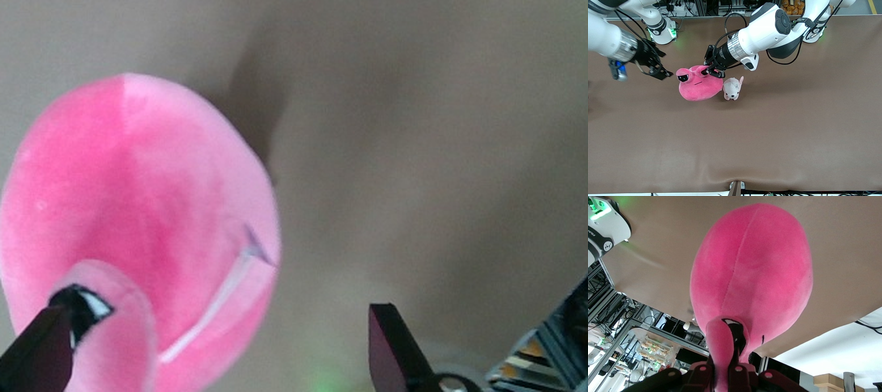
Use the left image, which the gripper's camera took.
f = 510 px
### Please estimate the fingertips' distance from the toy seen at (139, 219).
Roughly 0.048m.

